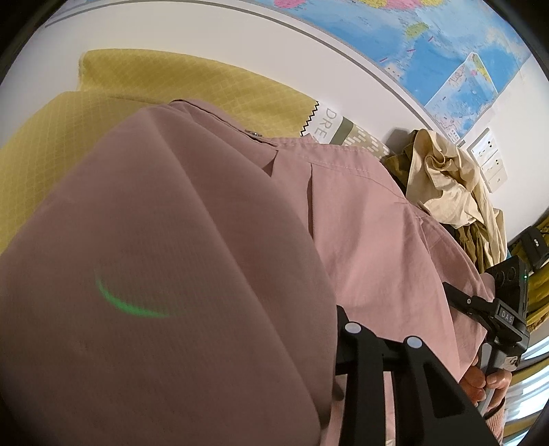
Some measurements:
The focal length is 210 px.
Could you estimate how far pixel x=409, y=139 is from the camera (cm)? 31.7cm.
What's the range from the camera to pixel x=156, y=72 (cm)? 20.7cm.
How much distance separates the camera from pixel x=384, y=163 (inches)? 13.5in.
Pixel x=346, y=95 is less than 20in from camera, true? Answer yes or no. Yes.
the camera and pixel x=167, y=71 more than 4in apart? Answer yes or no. Yes.
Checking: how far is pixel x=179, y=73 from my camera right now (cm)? 21.8cm.
